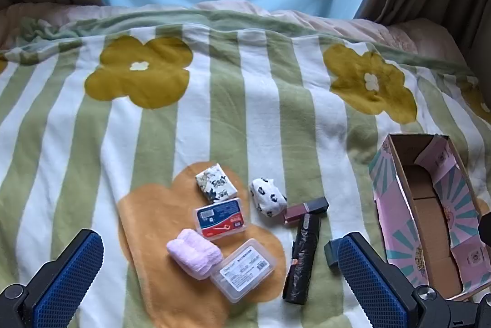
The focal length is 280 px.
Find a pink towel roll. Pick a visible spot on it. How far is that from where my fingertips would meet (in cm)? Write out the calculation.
Where the fingertips would meet: pixel (219, 233), depth ≈ 13.1 cm
Pink towel roll: pixel (194, 254), depth ≈ 38.9 cm
Ahead = object depth - fingertip depth = 38.9 - 13.1 = 25.8 cm
Right of the fingertips ≈ -3.7 cm
Down from the fingertips ≈ 10.1 cm
Straight-line distance = √(ahead² + right² + down²) = √(25.8² + (-3.7)² + 10.1²) = 28.0 cm
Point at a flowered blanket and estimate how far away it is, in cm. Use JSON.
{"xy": [40, 157], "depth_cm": 47.8}
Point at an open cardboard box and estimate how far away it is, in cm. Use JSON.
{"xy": [433, 226], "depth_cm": 42.8}
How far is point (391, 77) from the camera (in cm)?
63.9
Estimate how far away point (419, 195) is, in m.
0.472
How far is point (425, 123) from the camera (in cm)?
54.8
